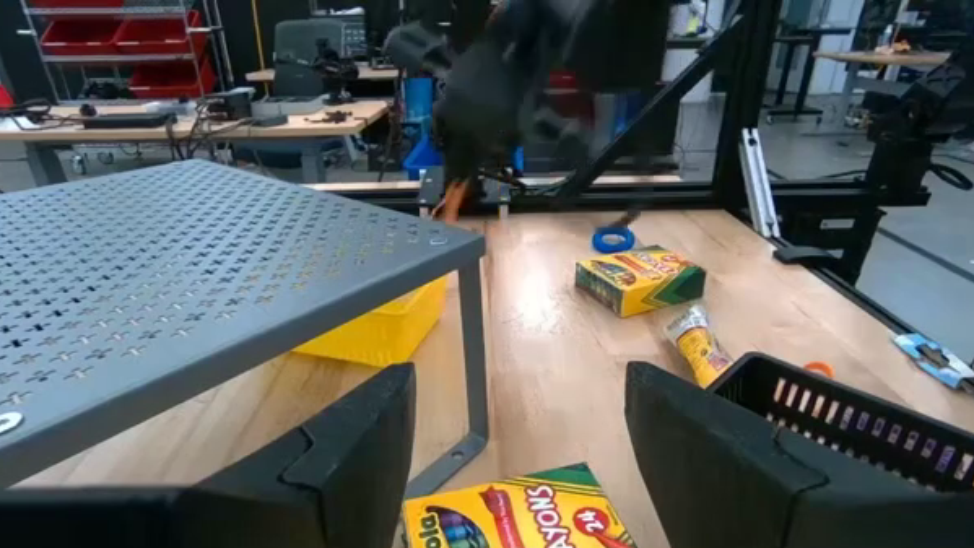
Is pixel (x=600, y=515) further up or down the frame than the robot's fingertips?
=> Down
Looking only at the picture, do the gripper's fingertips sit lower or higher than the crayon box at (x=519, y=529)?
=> Higher
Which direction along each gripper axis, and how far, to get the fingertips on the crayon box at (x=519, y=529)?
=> 1.0 centimeters to the right, 12.9 centimeters down, 9.6 centimeters forward
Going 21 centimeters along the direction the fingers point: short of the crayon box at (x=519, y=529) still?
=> No
